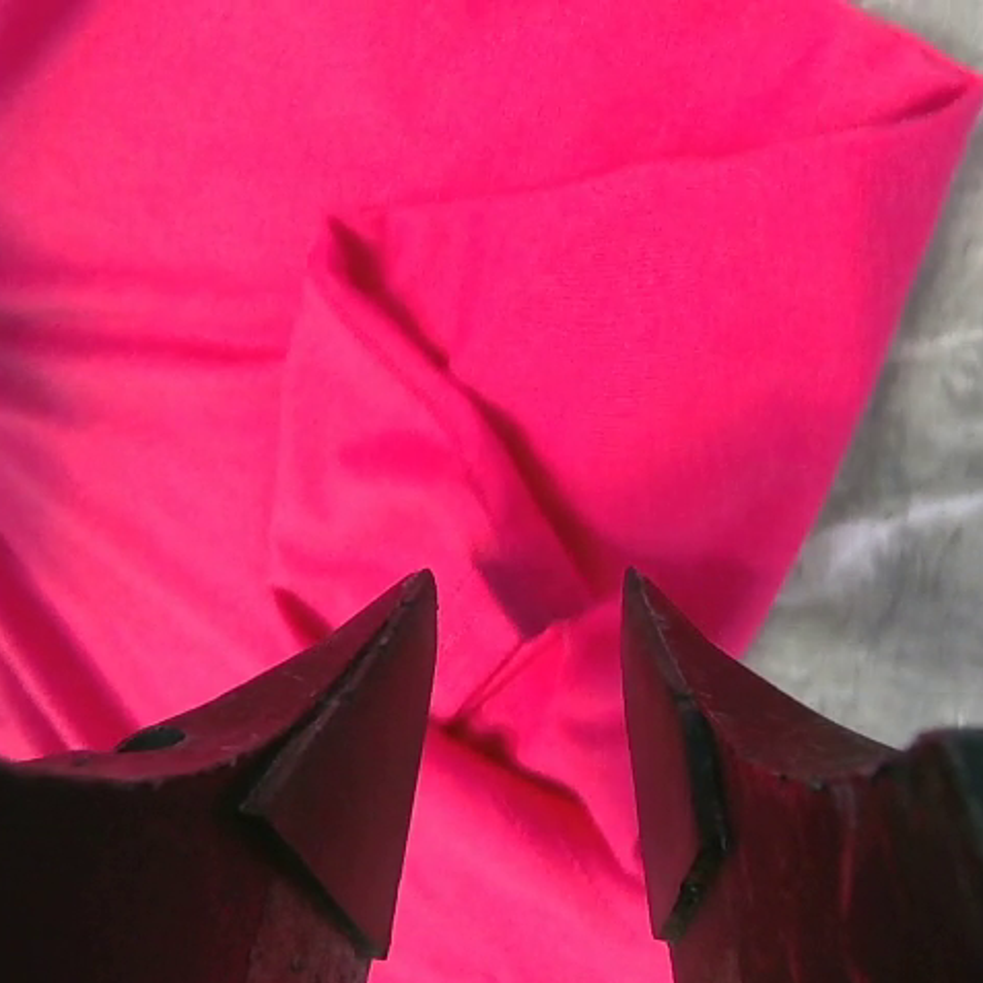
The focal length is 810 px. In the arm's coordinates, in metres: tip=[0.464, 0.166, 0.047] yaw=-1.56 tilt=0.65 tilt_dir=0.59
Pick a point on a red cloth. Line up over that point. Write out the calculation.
Red cloth: at (287, 303)
Where the gripper would land: (564, 551)
Offset right in the picture: about -0.070 m
Offset up in the picture: about 0.046 m
Picture right, in the arm's axes = (cos(yaw), sin(yaw)) = (cos(-1.56), sin(-1.56)) = (0.011, -1.000)
Picture up, in the arm's axes = (-sin(yaw), cos(yaw)) = (1.000, 0.011)
Move = offset right * picture right + offset up * picture up = -0.070 * (0.011, -1.000) + 0.046 * (1.000, 0.011) = (0.045, 0.071) m
Goal = tip + move = (0.464, 0.166) + (0.045, 0.071) = (0.509, 0.237) m
Length of the move = sqrt(0.045^2 + 0.071^2) = 0.084 m
Lined up before the move (within 0.02 m)? 0.084 >= 0.02, so no
